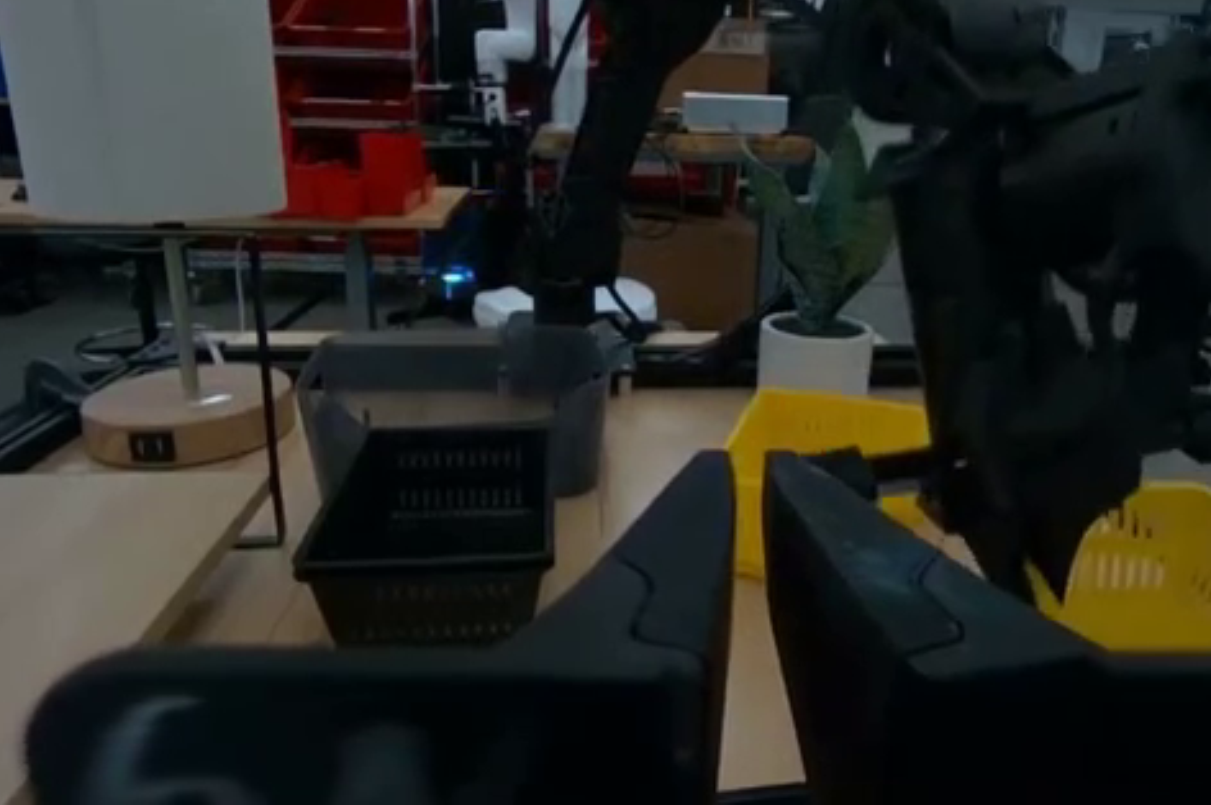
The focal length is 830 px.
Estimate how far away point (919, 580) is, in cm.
7.0
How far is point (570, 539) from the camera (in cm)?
51.2
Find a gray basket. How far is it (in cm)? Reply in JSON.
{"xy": [468, 380], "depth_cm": 73.2}
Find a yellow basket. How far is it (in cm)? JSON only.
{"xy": [1158, 565], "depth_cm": 43.2}
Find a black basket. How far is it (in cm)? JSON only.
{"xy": [447, 590], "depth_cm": 37.8}
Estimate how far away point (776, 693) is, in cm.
38.1
